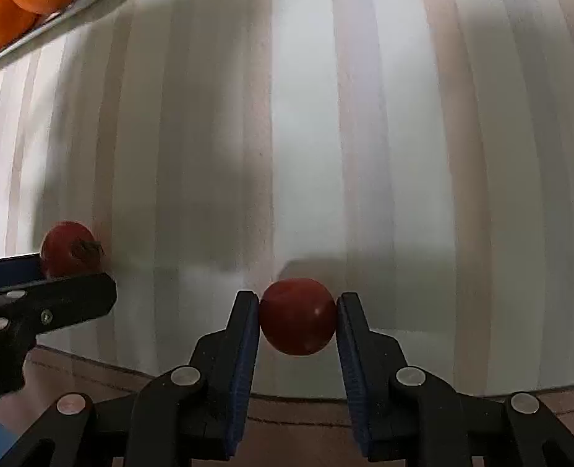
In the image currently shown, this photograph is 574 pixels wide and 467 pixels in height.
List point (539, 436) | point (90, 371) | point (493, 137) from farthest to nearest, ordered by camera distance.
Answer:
point (90, 371) → point (493, 137) → point (539, 436)

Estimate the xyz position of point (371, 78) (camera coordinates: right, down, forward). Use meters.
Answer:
(0.032, -0.059, 0.136)

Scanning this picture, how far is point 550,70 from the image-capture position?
115 millimetres

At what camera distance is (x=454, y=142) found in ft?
0.417

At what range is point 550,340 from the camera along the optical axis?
11.4 centimetres

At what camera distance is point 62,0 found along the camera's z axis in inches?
5.79

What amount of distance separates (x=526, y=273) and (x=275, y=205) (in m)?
0.098

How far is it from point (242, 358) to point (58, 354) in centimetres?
15.4

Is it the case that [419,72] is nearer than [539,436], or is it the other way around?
[539,436]

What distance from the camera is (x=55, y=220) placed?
0.182 meters

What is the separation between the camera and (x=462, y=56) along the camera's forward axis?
0.126 meters

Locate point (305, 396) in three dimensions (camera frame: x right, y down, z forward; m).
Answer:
(0.007, 0.064, 0.140)

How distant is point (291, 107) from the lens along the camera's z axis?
0.476 feet

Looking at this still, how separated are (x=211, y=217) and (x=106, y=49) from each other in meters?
0.119

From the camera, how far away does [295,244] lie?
0.469ft

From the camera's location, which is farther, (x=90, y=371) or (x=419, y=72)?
(x=90, y=371)

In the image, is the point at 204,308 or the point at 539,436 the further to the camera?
the point at 204,308

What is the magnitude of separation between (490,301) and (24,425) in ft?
0.943

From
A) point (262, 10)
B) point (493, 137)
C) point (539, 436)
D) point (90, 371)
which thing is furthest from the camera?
point (90, 371)

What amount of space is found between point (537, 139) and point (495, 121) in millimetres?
18

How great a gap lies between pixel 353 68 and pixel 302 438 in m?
0.149

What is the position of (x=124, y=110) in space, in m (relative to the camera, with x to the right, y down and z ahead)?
(-0.081, -0.059, 0.170)

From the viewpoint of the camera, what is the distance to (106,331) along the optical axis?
16.9cm
